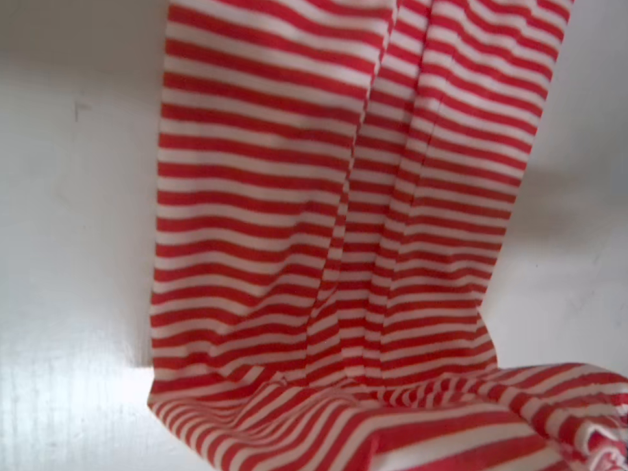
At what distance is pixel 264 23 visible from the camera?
16.1 cm

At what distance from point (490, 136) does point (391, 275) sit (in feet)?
0.299

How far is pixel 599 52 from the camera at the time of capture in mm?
280

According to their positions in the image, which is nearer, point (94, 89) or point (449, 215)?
point (94, 89)

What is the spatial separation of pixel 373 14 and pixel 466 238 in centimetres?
13.0

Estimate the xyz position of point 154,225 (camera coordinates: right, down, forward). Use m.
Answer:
(-0.059, -0.003, 0.168)

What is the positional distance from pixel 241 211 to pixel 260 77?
0.047m

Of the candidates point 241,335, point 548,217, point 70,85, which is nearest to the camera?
point 70,85

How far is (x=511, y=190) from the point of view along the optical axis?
0.844 ft

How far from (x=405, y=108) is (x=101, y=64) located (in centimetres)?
12.3

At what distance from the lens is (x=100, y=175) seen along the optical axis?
6.11 inches

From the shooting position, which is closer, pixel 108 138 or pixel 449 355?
pixel 108 138

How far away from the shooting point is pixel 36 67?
140 mm

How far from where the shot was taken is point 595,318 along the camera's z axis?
38.7 centimetres

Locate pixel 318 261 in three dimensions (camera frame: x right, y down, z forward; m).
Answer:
(0.003, 0.012, 0.194)

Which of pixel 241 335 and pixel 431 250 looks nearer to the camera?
pixel 241 335

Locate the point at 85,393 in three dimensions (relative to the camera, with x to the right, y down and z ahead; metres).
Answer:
(-0.088, 0.058, 0.171)

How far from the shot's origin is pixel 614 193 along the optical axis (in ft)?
1.116

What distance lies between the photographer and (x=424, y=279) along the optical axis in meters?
0.239

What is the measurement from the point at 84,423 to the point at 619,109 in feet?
1.235

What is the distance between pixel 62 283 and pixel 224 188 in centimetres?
6.4

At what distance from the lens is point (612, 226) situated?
0.353 metres

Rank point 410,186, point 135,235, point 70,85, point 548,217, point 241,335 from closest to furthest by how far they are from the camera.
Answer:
point 70,85
point 135,235
point 241,335
point 410,186
point 548,217
